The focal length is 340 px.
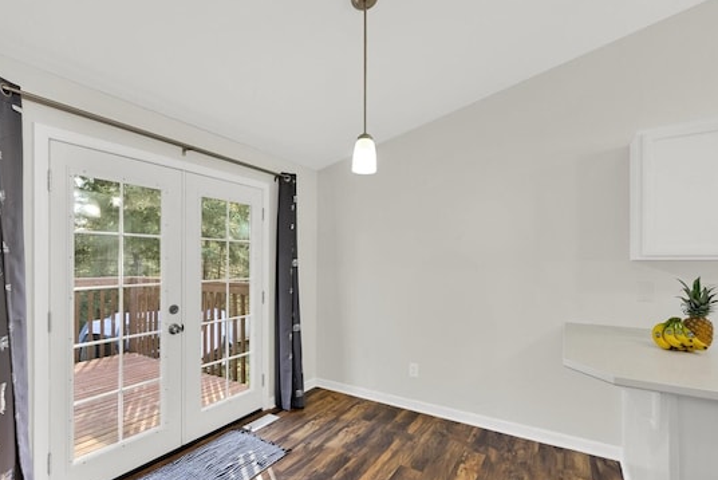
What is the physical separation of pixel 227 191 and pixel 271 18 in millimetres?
1322

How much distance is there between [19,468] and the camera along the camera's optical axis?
5.03ft

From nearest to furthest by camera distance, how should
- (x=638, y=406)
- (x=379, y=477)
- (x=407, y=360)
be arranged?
(x=638, y=406) < (x=379, y=477) < (x=407, y=360)

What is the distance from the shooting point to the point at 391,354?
10.5 ft

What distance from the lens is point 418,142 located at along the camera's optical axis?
10.4 ft

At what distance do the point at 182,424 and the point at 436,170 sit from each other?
281 cm

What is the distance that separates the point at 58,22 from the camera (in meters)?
1.59

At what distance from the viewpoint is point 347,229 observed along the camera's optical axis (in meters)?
3.49

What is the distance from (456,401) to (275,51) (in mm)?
2931

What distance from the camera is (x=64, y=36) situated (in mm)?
1664

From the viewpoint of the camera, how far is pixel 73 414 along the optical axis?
1.84 meters

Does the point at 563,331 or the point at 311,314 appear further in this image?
the point at 311,314

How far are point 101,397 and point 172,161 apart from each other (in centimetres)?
153

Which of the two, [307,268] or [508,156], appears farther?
[307,268]

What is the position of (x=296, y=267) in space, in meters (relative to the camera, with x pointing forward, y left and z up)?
(3.20, 0.58, -0.27)

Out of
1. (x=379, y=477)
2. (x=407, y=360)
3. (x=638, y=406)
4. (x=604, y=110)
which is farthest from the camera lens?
(x=407, y=360)

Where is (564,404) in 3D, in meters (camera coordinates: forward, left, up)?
(2.46, -1.52, -1.22)

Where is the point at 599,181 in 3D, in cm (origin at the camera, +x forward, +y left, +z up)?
(246, -170, 40)

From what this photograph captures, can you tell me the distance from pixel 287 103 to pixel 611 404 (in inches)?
122

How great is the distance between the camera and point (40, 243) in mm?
1751

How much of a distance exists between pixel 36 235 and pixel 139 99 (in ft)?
3.19

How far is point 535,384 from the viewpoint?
257 cm

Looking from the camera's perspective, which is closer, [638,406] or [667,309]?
[638,406]
